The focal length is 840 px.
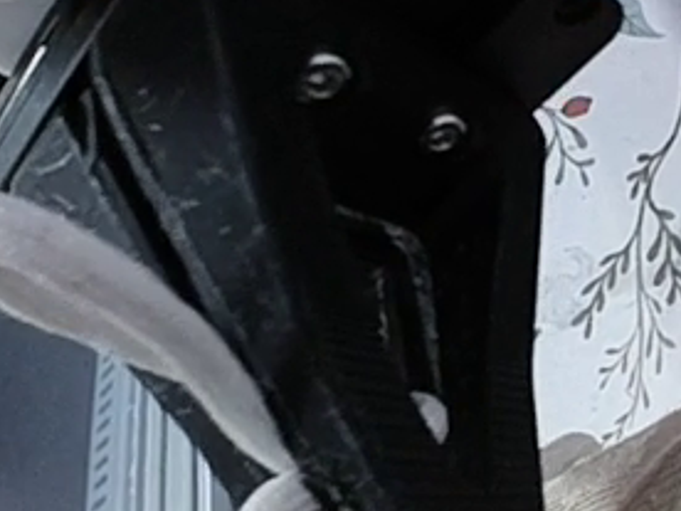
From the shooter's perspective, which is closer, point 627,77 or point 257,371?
point 257,371

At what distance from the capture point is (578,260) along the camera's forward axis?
0.721 ft

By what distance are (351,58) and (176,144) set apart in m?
0.025

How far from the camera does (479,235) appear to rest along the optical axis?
0.109 meters

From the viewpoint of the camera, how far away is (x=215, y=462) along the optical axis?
8.8 centimetres

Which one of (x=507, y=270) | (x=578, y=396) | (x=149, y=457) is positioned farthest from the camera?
(x=149, y=457)

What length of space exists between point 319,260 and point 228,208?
10 millimetres

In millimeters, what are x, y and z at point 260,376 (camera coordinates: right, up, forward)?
(-8, -12, 80)

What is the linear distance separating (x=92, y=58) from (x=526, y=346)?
0.064m

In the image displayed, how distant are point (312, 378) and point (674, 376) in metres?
0.133

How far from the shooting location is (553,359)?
215 millimetres

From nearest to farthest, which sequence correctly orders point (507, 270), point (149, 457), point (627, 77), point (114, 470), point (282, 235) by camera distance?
point (282, 235)
point (507, 270)
point (627, 77)
point (149, 457)
point (114, 470)

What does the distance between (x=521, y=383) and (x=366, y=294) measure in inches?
0.99

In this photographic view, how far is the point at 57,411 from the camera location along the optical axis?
51.2 cm

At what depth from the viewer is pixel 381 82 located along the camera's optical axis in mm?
103

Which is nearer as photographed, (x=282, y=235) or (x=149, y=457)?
(x=282, y=235)

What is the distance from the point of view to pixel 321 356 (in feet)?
0.254

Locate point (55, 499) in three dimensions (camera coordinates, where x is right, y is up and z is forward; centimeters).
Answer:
(-17.1, -14.3, 46.6)

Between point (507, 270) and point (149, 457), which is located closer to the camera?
point (507, 270)

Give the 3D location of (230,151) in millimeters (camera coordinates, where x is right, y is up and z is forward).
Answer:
(-11, 10, 82)

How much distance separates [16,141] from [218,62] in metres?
0.045

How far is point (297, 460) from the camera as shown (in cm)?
8.0

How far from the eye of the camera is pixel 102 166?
0.318 feet
